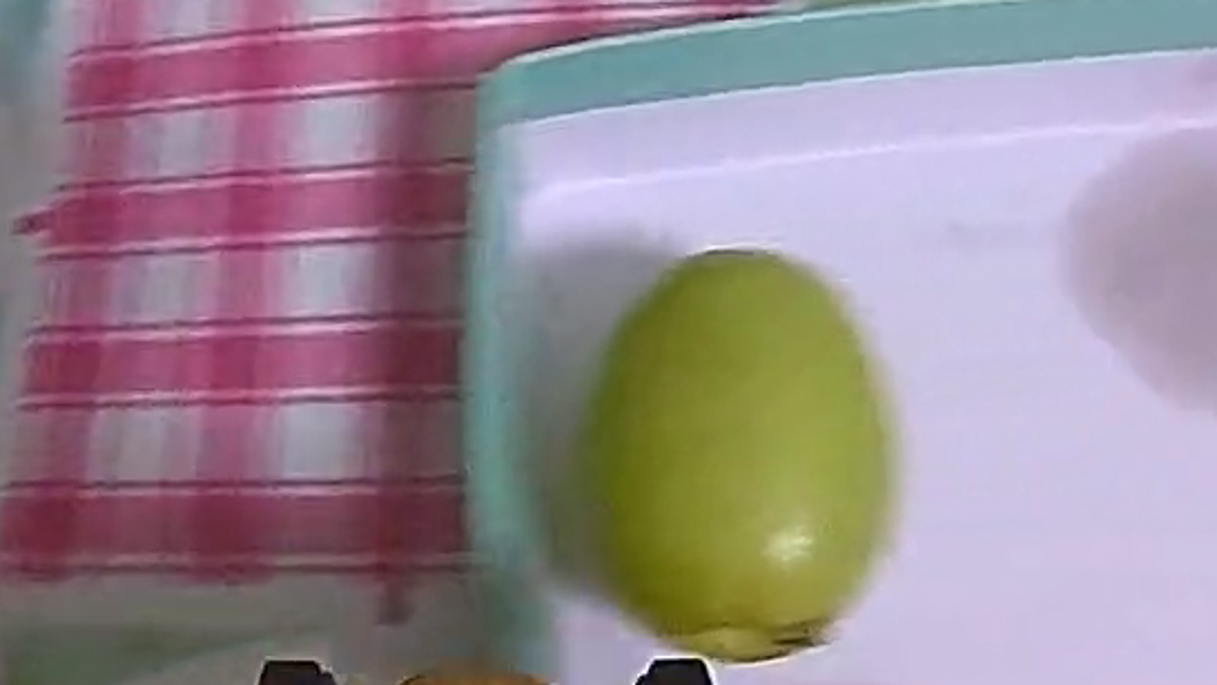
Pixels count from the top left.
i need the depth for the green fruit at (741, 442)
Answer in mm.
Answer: approx. 149 millimeters
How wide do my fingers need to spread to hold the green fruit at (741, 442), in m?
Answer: approx. 0.036 meters
